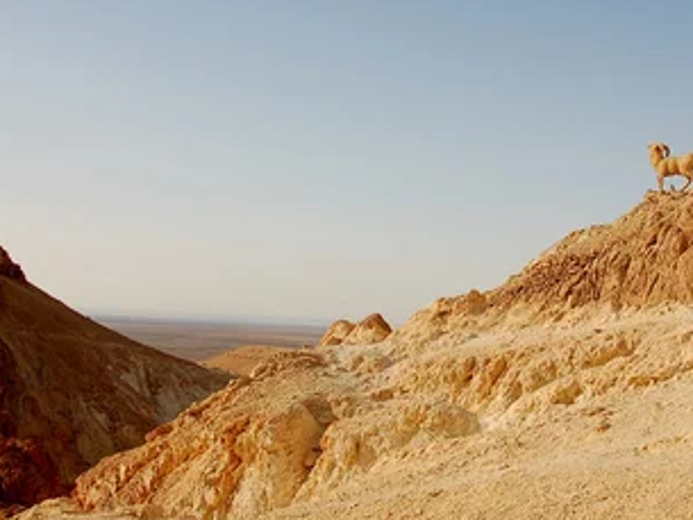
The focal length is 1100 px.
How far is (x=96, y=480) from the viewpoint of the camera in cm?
1816

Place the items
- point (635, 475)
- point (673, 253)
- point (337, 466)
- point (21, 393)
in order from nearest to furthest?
point (635, 475) < point (337, 466) < point (673, 253) < point (21, 393)

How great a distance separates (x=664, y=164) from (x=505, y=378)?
24.4 feet

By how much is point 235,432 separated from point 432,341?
440 centimetres

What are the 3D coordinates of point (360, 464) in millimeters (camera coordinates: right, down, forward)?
(186, 2669, 14340)

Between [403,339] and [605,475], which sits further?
[403,339]

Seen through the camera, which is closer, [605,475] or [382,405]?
[605,475]

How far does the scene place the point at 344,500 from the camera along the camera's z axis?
1284 centimetres

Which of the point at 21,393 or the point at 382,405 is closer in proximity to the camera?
the point at 382,405

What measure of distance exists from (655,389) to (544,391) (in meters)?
1.61

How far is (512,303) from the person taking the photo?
19678 mm

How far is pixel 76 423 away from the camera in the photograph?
3779 centimetres

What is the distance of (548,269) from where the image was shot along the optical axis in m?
19.7

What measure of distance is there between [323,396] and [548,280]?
506cm

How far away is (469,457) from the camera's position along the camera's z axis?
1289cm

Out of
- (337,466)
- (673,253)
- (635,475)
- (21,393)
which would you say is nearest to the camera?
(635,475)

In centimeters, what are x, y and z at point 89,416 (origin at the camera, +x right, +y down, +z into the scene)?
(-878, 540, 3861)

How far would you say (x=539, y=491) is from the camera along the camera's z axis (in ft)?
34.4

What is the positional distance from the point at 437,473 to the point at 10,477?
11.6 m

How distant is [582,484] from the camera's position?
10.3 m

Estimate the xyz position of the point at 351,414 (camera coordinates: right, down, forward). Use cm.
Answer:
(8, 222, 1582)

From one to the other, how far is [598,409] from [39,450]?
13732mm

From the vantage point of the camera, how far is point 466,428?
48.1 feet
